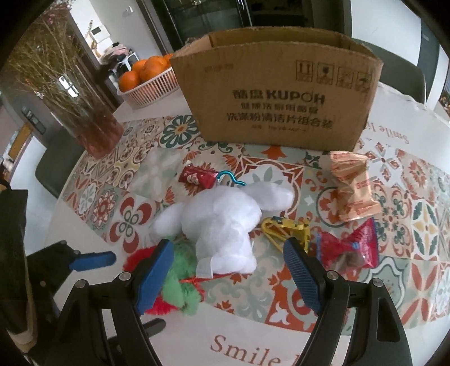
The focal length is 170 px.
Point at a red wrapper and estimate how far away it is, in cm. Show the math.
Pixel: (193, 174)
Opposite edges: (196, 185), (200, 168)
Span in the image = sqrt((200 - 196)^2 + (185 - 168)^2) = 17 px
Actual span: about 2.4 cm
Depth = focal length * actual span / span in the image = 170 * 2.4 / 17 = 24.0 cm
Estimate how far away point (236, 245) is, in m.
0.139
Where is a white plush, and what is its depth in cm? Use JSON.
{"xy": [218, 219], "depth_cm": 14.3}
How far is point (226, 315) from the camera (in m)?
0.156
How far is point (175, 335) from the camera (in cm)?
15.1
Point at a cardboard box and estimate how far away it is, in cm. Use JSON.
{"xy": [296, 87], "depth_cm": 14.4}
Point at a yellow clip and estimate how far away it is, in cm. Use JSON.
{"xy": [275, 228], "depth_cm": 17.8}
